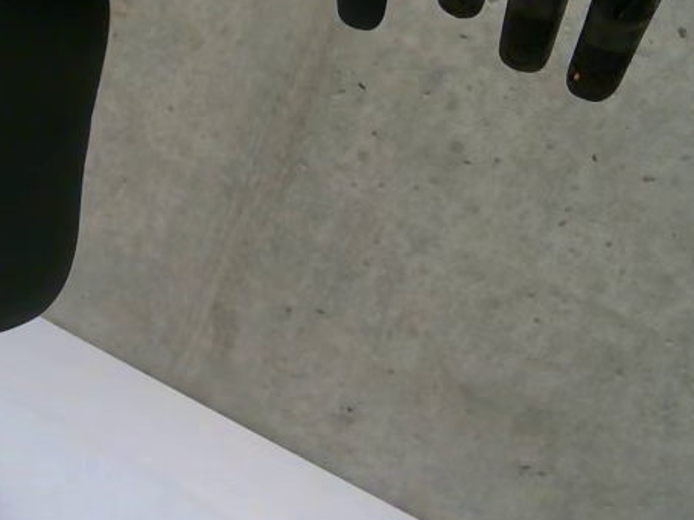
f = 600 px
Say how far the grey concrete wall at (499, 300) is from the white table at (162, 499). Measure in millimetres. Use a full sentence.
The segment joining the grey concrete wall at (499, 300) and the white table at (162, 499) has a length of 389 mm.
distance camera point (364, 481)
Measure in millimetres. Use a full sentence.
Point (364, 481) is at a depth of 700 mm.
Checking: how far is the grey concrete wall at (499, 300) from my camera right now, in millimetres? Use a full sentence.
The estimated depth of the grey concrete wall at (499, 300) from the camera is 657 mm.
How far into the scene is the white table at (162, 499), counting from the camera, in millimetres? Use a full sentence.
The depth of the white table at (162, 499) is 530 mm.
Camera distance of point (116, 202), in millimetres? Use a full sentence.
Seen from the camera, point (116, 202) lies at a depth of 749 mm.
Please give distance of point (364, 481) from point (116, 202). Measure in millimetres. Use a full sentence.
Point (364, 481) and point (116, 202) sit about 453 mm from each other.
